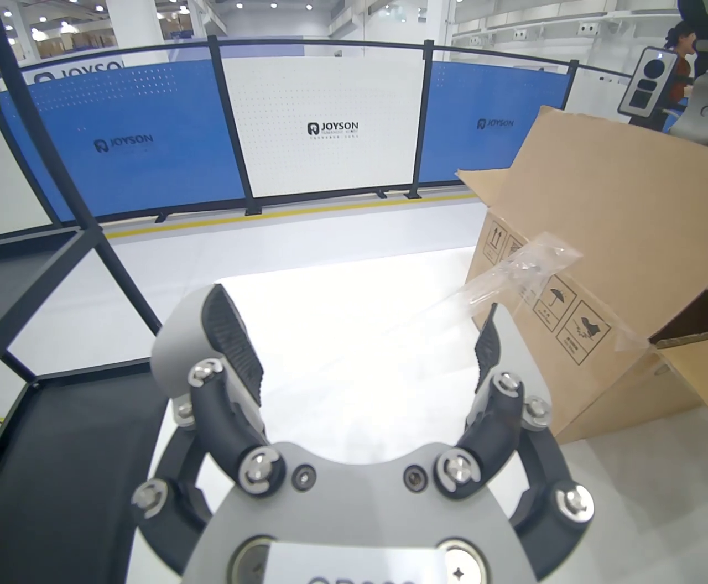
Tell me the distance from the viewpoint to pixel [217, 91]. In m, please. Round it.
1.7
Ranking pixel [359, 251] and pixel [181, 324] by distance from the camera, which comes out farther?
pixel [359, 251]
need distance pixel [573, 375] to pixel [418, 61]
In m, please. Round it.
2.5
Depth-wise, which is further back, pixel [168, 229] or pixel [429, 373]?
pixel [168, 229]
What's the depth to pixel [418, 61]? In m, please. Round it.
1.9
